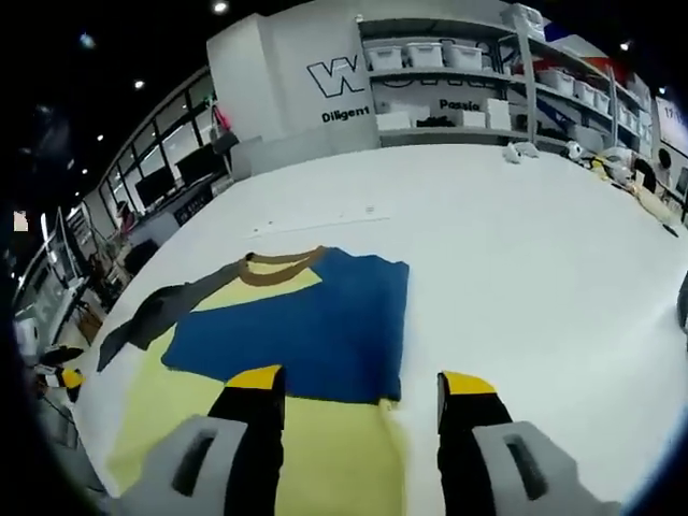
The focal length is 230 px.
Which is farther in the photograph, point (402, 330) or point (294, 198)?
point (294, 198)

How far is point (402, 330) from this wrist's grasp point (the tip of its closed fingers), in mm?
58

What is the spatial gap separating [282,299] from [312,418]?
14.1 cm

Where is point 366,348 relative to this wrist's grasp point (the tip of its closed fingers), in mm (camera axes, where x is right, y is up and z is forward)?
(-4, -10, 51)

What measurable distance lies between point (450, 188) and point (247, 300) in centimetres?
41.2

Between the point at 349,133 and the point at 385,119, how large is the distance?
2.372ft

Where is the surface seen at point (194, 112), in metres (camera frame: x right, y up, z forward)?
(-2.503, 2.415, 2.162)

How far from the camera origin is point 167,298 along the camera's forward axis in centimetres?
28.7

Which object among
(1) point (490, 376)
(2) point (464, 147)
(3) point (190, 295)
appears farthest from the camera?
(2) point (464, 147)

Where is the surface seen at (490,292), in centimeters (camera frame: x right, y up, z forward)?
(13.6, -2.4, 20.2)

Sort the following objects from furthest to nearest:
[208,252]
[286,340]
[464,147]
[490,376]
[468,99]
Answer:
[468,99]
[464,147]
[208,252]
[286,340]
[490,376]

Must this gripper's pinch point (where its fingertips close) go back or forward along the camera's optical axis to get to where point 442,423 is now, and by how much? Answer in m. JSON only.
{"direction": "back", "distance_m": 0.054}

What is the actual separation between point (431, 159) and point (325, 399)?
66.5cm

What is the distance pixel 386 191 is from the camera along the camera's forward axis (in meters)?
0.44

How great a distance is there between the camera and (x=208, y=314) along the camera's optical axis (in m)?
0.25

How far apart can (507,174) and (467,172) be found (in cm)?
11.5

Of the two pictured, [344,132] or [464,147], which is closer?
[464,147]

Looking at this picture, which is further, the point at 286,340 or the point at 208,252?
the point at 208,252

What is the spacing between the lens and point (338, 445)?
0.410ft

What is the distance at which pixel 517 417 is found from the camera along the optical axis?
107 mm

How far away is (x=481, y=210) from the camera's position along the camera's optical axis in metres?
0.33

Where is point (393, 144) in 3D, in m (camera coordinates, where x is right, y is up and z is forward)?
(0.382, 1.277, 2.054)

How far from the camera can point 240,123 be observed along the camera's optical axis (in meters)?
1.84

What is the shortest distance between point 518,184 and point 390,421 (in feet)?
1.72

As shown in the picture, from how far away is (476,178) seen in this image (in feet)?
1.43

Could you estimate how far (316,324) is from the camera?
212 mm

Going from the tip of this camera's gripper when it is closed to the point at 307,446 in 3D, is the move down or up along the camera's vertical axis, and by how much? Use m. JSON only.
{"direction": "down", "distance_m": 0.075}
